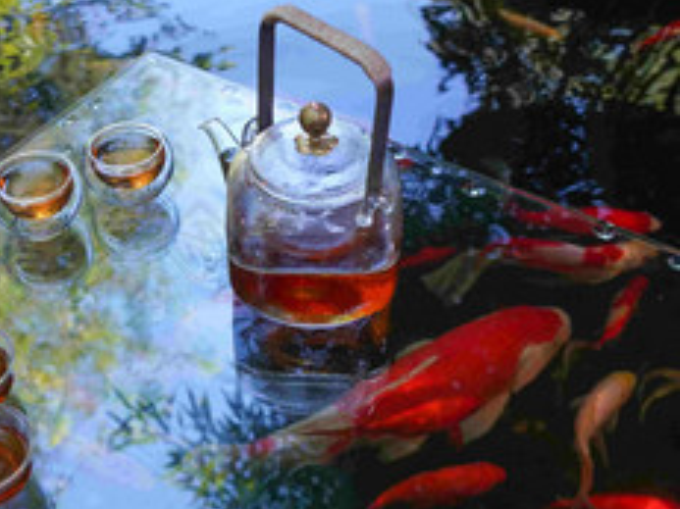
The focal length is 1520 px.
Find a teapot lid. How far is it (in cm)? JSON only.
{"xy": [313, 157], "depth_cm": 101.4}
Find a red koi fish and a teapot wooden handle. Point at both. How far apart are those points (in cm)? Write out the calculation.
Red koi fish: at (431, 389), depth ≈ 104.1 cm
Teapot wooden handle: at (340, 48), depth ≈ 95.0 cm
Gap in the image plane ≈ 23.6 cm
Depth gap = 104.1 − 95.0 = 9.1 cm
Straight-line distance = √(gap in the image plane² + depth gap²) = √(23.6² + 9.1²) = 25.3 cm
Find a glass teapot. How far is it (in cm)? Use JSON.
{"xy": [313, 195], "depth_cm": 100.7}
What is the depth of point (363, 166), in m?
1.015
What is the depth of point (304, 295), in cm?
108.0
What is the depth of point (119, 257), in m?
1.203
